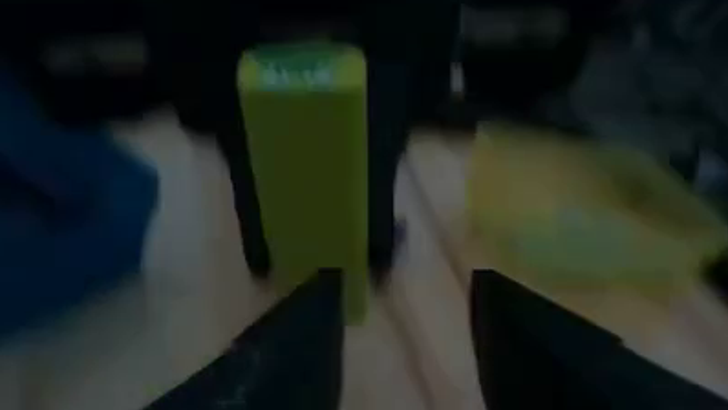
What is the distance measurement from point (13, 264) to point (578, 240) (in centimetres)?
36.6

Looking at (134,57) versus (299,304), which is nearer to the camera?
(299,304)

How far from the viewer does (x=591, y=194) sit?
0.554 m

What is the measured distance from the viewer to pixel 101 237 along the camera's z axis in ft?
1.055

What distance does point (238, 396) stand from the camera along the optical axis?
61 millimetres

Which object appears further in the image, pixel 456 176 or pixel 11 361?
pixel 456 176

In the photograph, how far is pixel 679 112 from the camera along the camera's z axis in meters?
3.440

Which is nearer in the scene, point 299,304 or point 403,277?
point 299,304

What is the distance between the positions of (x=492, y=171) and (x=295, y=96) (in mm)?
407

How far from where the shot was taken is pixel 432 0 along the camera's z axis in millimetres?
165

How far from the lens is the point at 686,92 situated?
3565 mm

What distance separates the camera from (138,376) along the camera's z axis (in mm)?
313

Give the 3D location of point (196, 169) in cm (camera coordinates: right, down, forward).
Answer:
(-13.6, -2.9, 47.8)

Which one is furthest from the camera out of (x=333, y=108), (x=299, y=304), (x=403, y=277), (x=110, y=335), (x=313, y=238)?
(x=403, y=277)

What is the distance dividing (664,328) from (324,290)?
0.437 metres

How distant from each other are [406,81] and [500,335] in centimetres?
9.4

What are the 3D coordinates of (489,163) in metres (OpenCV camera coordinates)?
(0.104, -0.034, 0.496)

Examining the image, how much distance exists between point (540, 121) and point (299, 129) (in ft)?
1.952

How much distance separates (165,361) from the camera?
1.065 ft

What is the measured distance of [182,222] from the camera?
42.2cm

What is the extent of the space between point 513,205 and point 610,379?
473 mm

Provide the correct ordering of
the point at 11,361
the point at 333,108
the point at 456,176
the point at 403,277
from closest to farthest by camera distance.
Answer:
the point at 333,108
the point at 11,361
the point at 403,277
the point at 456,176

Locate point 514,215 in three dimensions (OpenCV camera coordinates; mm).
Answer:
(116, 8, 461)
